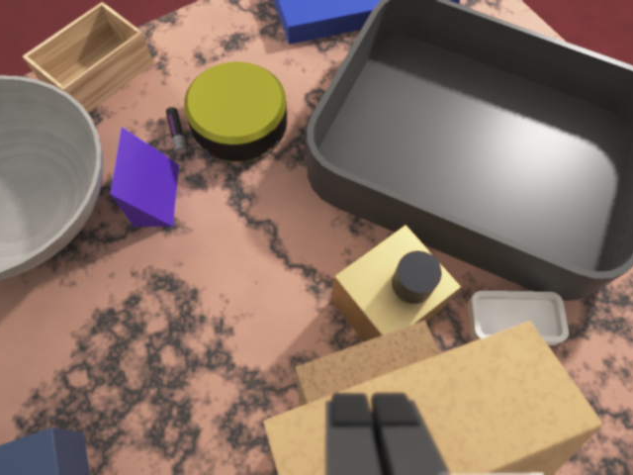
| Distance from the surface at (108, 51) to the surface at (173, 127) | 4.5 in |
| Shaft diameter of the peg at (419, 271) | 1.1 in |
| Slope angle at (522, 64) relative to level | 90° |
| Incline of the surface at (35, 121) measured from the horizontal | 50° |
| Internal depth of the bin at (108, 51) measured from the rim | 1.4 in |
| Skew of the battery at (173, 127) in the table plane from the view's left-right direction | 73° |
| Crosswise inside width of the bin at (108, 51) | 1.9 in |
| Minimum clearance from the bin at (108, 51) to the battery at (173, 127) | 2.1 in |
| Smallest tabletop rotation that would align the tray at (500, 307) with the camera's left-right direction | 1° |
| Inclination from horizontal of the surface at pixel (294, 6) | 0° |
